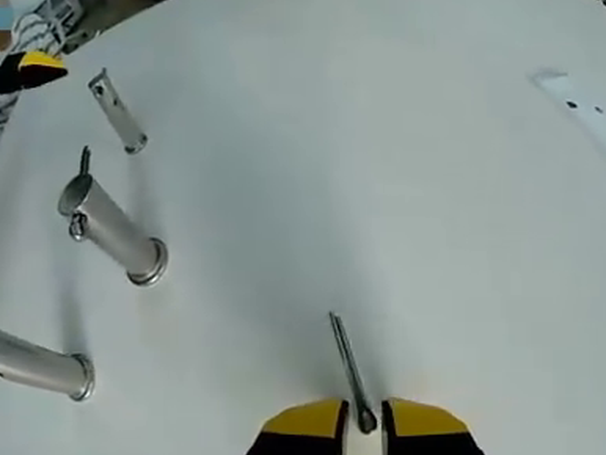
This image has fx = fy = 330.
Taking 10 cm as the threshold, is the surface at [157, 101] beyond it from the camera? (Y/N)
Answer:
Y
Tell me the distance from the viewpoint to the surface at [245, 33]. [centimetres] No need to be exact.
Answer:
29
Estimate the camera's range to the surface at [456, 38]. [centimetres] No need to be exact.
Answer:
26
